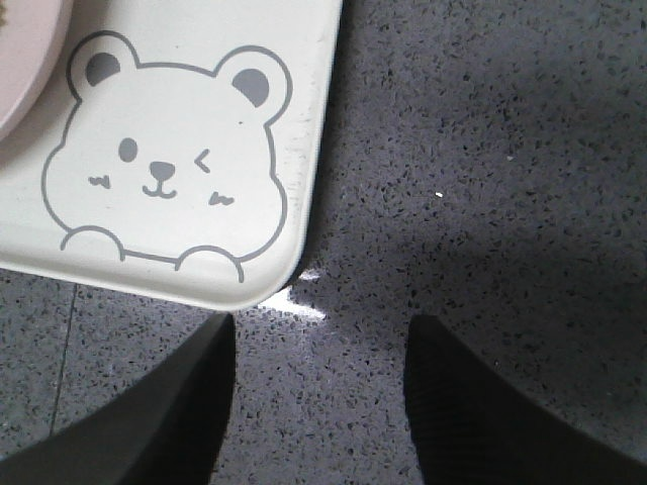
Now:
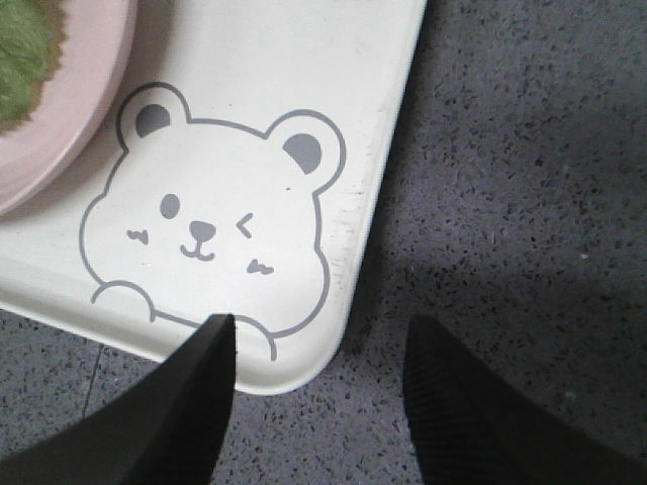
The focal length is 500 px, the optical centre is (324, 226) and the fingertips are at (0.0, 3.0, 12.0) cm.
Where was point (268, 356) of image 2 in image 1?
[236, 278]
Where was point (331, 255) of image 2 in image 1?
[286, 180]
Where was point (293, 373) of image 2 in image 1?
[259, 291]
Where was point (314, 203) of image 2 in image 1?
[267, 134]
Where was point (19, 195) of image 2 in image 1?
out of view
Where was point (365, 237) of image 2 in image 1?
[315, 159]
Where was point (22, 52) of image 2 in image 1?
out of view
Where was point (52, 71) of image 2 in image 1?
out of view
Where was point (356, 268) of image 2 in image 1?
[310, 190]
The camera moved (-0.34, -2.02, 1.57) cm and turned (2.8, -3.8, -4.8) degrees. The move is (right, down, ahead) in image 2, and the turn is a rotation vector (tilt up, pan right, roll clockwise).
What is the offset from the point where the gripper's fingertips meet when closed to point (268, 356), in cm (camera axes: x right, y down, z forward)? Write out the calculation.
In image 1: (236, 278)
Lens distortion: small
Corrected for the turn = (236, 278) rotated by (-2.8, 3.8, 4.8) degrees = (264, 296)
Parallax in y = 296 - 356 = -60 px
Pixels from centre = 296 - 226 = 70 px
Depth = (focal length · move down - pixels from centre · move ahead) / parallax = (500 · (-2.02) - 70 · 1.57) / (-60) = (-1010 - 109.9) / (-60) = -1119.9 / (-60) = 18.7 cm
Right of the camera = (x - centre x) · depth / focal length = (268 - 324) · 18.7 / 500 = -2.1 cm
Down from the camera = (y - centre y) · depth / focal length = (356 - 226) · 18.7 / 500 = 4.9 cm
From the fingertips = (right, down, depth) - fingertips = (-2.1, 4.9, 18.7) - (0.0, 3.0, 12.0) = (-2.1, 1.9, 6.7) cm
Would the fingertips close on that exact spot? no
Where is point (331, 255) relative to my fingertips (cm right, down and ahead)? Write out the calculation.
In image 1: (286, 180)
Lens distortion: small
Corrected for the turn = (286, 180) rotated by (-2.8, 3.8, 4.8) degrees = (322, 203)
Parallax in y = 203 - 255 = -52 px
Pixels from centre = 203 - 226 = -23 px
Depth = (focal length · move down - pixels from centre · move ahead) / parallax = (500 · (-2.02) - (-23) · 1.57) / (-52) = (-1010 - (-36.11)) / (-52) = -973.89 / (-52) = 18.7 cm
Right of the camera = (x - centre x) · depth / focal length = (331 - 324) · 18.7 / 500 = 0.3 cm
Down from the camera = (y - centre y) · depth / focal length = (255 - 226) · 18.7 / 500 = 1.1 cm
From the fingertips = (right, down, depth) - fingertips = (0.3, 1.1, 18.7) - (0.0, 3.0, 12.0) = (0.3, -1.9, 6.7) cm
Would the fingertips close on that exact spot? no
